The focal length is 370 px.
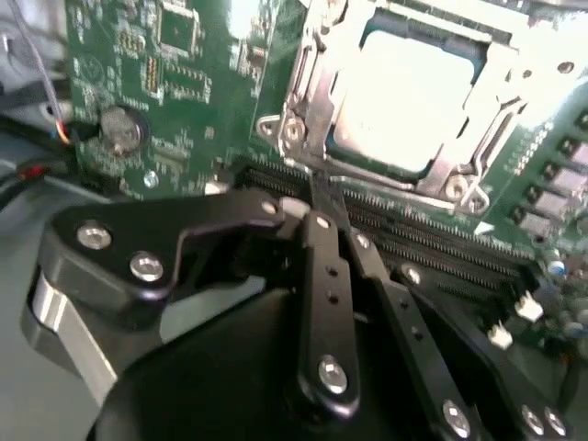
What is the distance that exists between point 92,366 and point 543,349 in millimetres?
204

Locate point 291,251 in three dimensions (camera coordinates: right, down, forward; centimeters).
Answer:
(0.0, 1.1, 11.5)

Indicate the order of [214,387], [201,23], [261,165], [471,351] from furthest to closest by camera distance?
1. [261,165]
2. [201,23]
3. [471,351]
4. [214,387]

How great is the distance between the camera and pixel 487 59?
0.12 meters

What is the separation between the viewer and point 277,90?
5.81 inches

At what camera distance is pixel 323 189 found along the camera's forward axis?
0.15m

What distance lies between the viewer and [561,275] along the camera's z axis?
0.521 ft

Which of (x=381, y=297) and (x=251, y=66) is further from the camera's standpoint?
(x=251, y=66)

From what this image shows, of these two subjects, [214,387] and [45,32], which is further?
[45,32]

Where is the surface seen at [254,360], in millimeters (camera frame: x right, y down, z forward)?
(-7, 28, 70)

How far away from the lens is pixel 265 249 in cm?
11.5

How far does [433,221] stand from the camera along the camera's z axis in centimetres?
16.1

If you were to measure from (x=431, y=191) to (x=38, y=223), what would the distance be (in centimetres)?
17.6

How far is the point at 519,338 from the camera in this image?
18.2cm

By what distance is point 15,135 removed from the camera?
0.21m

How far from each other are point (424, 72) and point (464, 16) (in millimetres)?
20

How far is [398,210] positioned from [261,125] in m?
0.07

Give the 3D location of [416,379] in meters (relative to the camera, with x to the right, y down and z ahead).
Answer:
(0.025, 0.033, 0.073)

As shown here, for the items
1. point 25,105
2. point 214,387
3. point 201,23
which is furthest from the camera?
point 25,105

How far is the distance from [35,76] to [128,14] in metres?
0.08

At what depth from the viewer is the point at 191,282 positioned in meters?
0.10

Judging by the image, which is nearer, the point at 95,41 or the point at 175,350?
the point at 175,350

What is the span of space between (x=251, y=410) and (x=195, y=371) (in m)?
0.01
